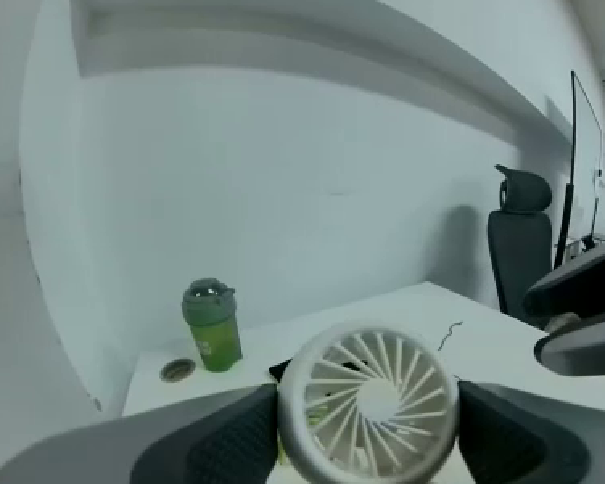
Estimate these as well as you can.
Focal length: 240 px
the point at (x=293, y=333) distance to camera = 501 millimetres
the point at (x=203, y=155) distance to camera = 508 millimetres
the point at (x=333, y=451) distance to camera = 57 millimetres
